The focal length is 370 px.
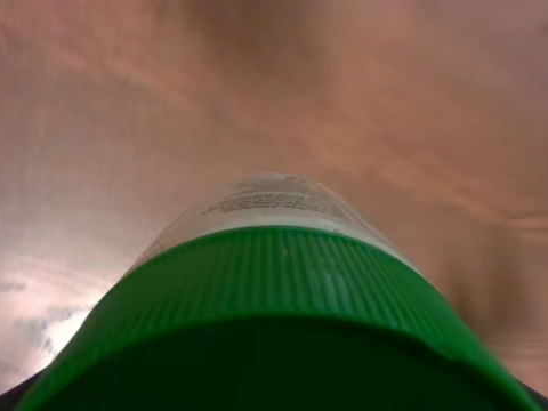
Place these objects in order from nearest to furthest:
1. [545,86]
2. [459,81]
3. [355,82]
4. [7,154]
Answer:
[7,154] → [355,82] → [459,81] → [545,86]

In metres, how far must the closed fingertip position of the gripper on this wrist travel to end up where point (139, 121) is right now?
0.27

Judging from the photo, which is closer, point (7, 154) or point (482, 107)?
point (7, 154)

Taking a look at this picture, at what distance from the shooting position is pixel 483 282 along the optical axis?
48.0cm

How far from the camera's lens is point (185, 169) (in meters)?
0.34

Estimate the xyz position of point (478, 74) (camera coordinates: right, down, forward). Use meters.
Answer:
(0.244, -0.156, 0.439)

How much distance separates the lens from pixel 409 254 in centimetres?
43.3

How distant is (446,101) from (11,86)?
0.43 m

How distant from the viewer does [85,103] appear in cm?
30.1

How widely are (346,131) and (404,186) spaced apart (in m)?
0.10

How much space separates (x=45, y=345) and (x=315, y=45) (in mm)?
367

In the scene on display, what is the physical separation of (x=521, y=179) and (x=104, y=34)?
50.7 cm

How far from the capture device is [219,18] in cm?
33.1

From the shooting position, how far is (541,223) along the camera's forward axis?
0.51 m

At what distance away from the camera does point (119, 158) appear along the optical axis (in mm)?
315

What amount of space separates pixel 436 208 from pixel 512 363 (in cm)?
27.2

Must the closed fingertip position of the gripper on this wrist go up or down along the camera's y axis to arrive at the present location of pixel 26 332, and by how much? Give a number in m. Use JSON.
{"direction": "down", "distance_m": 0.072}

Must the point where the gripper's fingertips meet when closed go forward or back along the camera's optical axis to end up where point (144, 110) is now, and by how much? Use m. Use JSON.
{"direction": "forward", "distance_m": 0.223}

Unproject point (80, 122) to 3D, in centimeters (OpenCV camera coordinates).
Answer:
(-15.9, -6.8, 30.2)

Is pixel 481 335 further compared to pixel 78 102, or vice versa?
pixel 481 335

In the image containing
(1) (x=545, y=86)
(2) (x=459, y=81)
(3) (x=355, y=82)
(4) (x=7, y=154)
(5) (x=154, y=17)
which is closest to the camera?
(4) (x=7, y=154)

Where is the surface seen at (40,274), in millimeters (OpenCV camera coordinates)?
(-193, 57, 303)

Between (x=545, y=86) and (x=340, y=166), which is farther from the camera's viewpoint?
(x=545, y=86)

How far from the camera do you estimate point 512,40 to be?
17.75 inches

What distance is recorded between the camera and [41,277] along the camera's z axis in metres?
0.30

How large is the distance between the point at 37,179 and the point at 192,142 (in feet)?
0.42

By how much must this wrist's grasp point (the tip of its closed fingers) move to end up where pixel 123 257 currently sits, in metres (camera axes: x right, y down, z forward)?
(-0.131, 0.012, 0.230)
